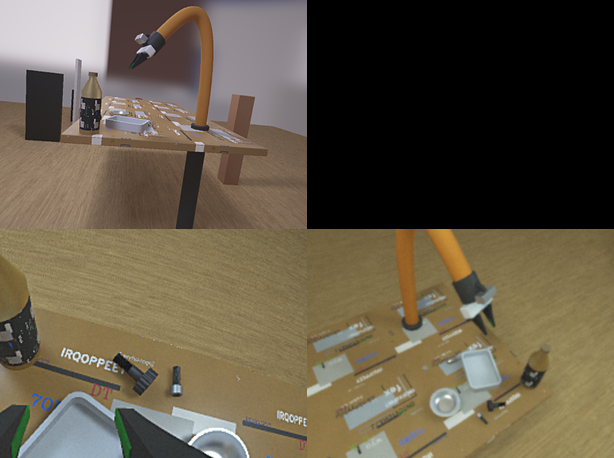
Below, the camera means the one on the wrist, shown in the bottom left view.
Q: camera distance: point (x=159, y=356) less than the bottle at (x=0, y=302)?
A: No.
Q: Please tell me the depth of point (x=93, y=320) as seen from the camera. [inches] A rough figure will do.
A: Around 48 inches.
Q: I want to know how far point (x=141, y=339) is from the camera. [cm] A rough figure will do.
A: Around 42 centimetres.
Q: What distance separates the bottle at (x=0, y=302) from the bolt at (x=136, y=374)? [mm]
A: Around 201 millimetres.
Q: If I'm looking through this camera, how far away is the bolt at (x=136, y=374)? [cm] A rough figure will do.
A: Around 36 centimetres.
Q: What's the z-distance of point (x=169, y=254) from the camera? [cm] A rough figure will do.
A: Around 156 centimetres.
